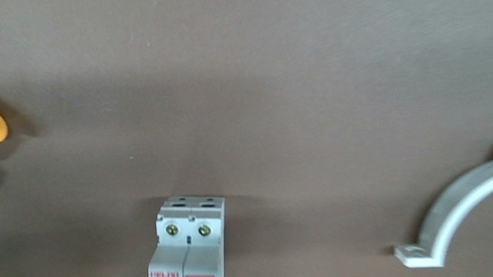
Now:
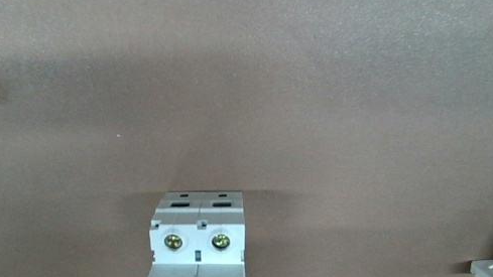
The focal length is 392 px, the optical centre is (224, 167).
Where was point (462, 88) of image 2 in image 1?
[377, 118]
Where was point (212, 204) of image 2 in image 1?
[200, 205]
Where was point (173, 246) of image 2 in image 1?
[172, 232]
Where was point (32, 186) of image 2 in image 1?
[70, 195]
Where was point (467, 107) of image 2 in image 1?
[382, 132]
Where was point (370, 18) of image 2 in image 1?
[308, 72]
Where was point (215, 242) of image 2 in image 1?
[200, 230]
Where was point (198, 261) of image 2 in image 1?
[188, 243]
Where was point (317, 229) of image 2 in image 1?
[279, 223]
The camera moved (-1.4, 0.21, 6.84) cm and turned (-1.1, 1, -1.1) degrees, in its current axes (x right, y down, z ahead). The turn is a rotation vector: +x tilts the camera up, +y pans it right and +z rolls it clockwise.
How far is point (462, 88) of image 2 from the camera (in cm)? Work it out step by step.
Same point in image 1: (377, 118)
Lens distortion: small
Corrected for the turn = (377, 118) rotated by (1.1, -1, 1.1) degrees = (371, 114)
Parallax in x = 371 - 462 = -91 px
Pixels from centre = 371 - 224 = 147 px
Depth = (focal length * move right - pixels from centre * move ahead) / parallax = (392 * (-1.4) - 147 * 6.84) / (-91) = (-548.8 - 1005.48) / (-91) = -1554.28 / (-91) = 17.1 cm
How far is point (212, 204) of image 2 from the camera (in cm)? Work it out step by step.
Same point in image 1: (200, 205)
Lens distortion: small
Corrected for the turn = (200, 205) rotated by (1.1, -1, 1.1) degrees = (193, 197)
Parallax in x = 193 - 212 = -19 px
Pixels from centre = 193 - 224 = -31 px
Depth = (focal length * move right - pixels from centre * move ahead) / parallax = (392 * (-1.4) - (-31) * 6.84) / (-19) = (-548.8 - (-212.04)) / (-19) = -336.76 / (-19) = 17.7 cm
